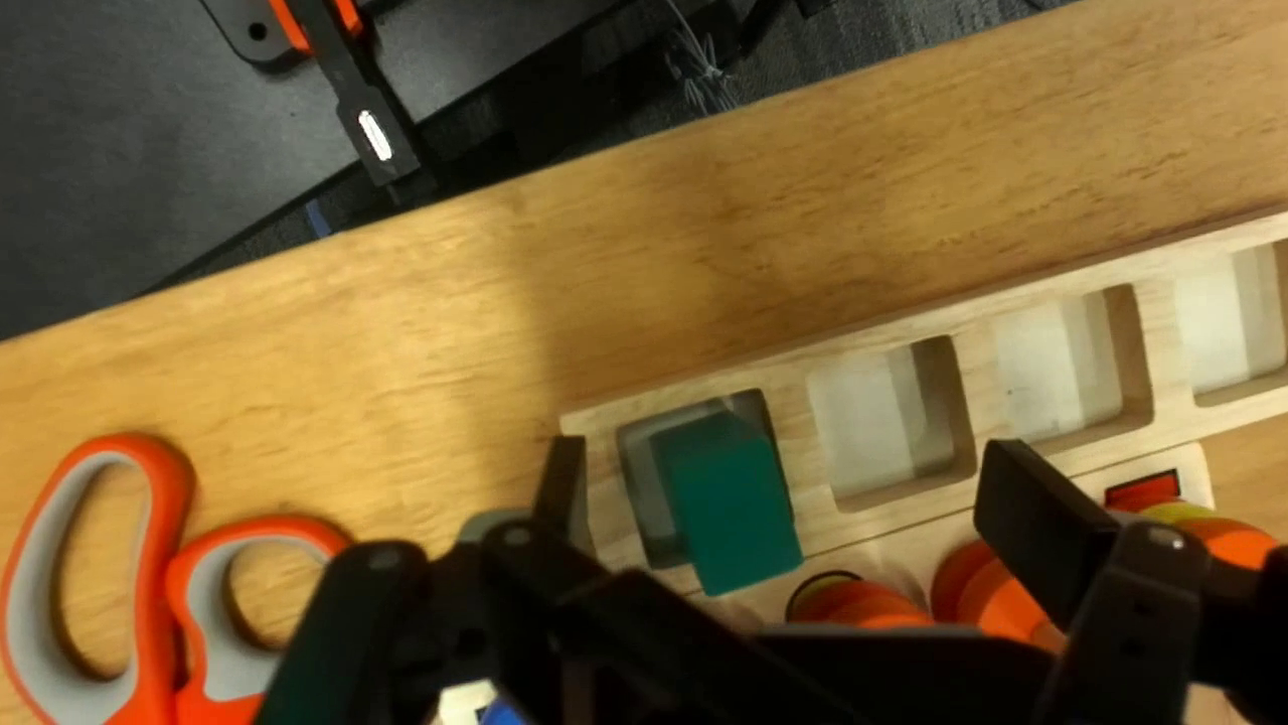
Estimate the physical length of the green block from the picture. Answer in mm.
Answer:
40
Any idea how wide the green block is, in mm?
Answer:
25
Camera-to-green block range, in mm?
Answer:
162
